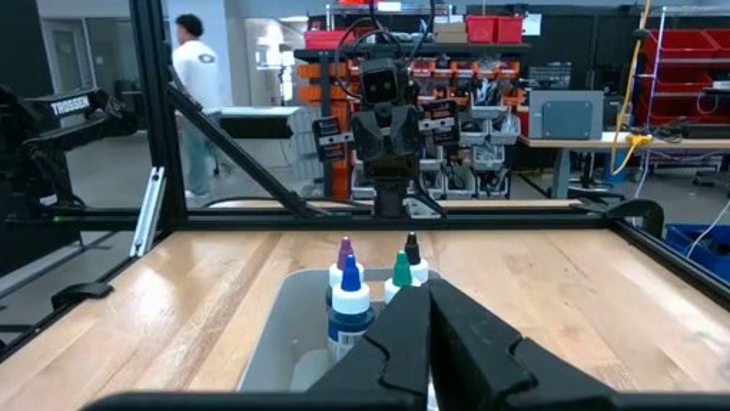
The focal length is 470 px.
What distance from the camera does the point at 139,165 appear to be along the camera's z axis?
4.121 metres

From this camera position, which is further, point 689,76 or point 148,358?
point 689,76

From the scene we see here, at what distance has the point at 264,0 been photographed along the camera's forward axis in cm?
462.6

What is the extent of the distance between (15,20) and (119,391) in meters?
3.049

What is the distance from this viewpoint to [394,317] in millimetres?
83

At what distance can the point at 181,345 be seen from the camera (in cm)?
44.7

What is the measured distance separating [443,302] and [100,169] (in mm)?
4478

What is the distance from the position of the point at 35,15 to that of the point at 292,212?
2.893 meters

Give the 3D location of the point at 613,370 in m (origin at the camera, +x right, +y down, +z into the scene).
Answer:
(0.216, 0.143, 0.390)

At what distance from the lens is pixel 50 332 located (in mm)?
477

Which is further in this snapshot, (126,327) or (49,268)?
(49,268)

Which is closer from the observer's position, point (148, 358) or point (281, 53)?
point (148, 358)

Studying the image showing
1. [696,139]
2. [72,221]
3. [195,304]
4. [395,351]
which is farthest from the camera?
[696,139]

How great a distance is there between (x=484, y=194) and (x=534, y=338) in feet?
6.270

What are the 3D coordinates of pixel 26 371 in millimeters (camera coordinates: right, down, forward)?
(-298, 147, 414)

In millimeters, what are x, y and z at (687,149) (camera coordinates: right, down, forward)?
(1535, -266, 2139)

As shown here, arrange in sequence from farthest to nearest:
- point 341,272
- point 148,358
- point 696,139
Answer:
point 696,139 > point 148,358 > point 341,272

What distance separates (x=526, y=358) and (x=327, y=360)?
0.376 metres

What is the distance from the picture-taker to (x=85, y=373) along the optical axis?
1.342 feet

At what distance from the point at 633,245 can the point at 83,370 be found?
703 millimetres

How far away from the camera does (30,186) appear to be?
767mm

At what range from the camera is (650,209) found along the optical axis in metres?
0.735

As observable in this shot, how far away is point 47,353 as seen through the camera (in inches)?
17.32
